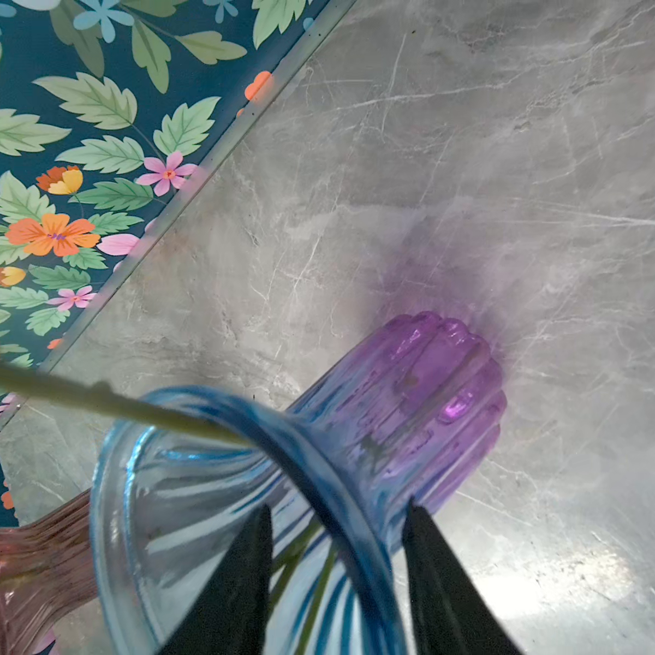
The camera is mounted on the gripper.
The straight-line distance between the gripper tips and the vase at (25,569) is 24 centimetres.
